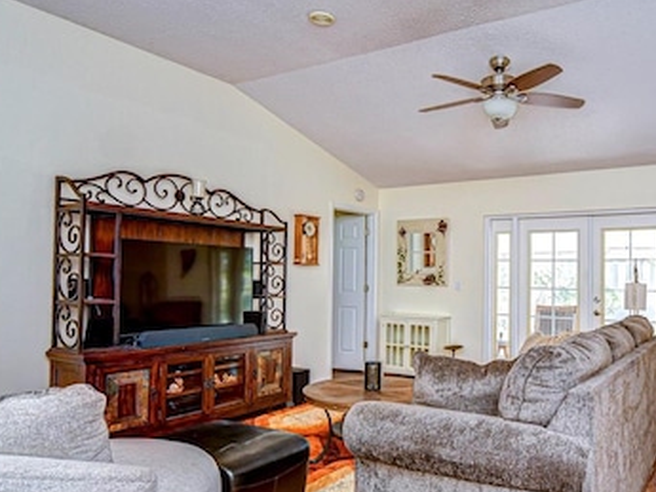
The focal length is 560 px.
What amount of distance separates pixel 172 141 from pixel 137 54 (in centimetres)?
69

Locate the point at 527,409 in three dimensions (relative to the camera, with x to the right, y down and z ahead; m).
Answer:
(0.73, 0.60, 1.94)

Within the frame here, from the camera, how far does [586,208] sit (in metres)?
5.36

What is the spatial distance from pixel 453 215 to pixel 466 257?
1.71 ft

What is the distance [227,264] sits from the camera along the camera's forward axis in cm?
507

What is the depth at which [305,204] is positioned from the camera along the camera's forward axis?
5.92m

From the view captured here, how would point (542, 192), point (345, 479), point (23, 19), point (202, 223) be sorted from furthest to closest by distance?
point (542, 192)
point (202, 223)
point (23, 19)
point (345, 479)

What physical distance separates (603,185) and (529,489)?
4.26 meters

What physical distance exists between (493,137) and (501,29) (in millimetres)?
1653

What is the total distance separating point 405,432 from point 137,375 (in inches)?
102

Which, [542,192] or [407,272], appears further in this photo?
[407,272]

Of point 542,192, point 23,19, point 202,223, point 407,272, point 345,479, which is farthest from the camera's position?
point 407,272

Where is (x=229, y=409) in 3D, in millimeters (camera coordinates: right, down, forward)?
(-755, 1317, 4715)

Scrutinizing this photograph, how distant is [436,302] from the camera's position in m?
6.50

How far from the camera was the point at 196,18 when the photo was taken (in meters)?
3.91

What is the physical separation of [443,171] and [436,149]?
613 mm

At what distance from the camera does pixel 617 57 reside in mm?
3550

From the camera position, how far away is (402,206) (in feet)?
22.4

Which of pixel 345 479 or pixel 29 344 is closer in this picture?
pixel 345 479

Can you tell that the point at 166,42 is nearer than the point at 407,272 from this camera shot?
Yes

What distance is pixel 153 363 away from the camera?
426 cm

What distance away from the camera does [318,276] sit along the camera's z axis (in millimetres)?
6087

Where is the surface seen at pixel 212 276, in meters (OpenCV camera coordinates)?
(-0.93, 0.26, 4.95)
